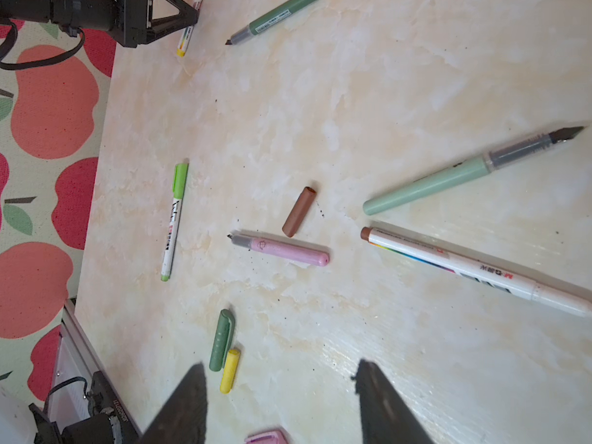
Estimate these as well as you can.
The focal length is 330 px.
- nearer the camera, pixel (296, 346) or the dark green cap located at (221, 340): pixel (296, 346)
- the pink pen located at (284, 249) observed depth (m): 0.281
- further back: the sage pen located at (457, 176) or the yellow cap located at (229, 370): yellow cap
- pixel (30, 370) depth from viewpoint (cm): 67.7
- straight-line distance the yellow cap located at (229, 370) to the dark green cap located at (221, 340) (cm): 2.7
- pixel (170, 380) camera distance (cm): 41.0
